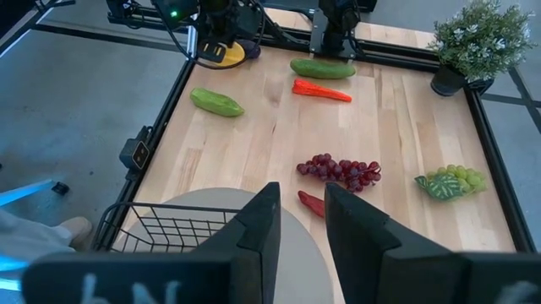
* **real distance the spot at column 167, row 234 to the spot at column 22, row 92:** 192cm
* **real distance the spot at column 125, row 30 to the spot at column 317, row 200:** 224cm
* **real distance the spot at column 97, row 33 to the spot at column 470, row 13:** 236cm
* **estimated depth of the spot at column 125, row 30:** 209cm
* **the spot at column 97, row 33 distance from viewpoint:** 205cm
